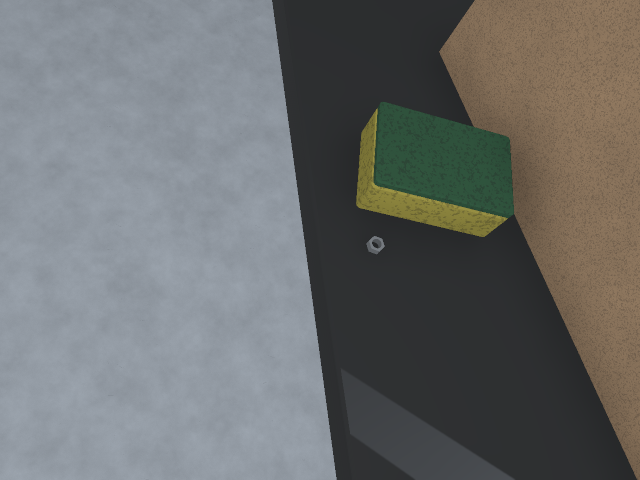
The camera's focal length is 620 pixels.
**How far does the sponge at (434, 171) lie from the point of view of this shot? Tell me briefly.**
Roughly 0.392 metres.

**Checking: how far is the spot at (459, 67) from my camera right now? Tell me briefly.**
About 0.473 metres.

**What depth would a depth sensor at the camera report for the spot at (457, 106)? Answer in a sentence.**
Its depth is about 0.473 metres.

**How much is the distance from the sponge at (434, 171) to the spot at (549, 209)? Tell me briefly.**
About 0.088 metres.

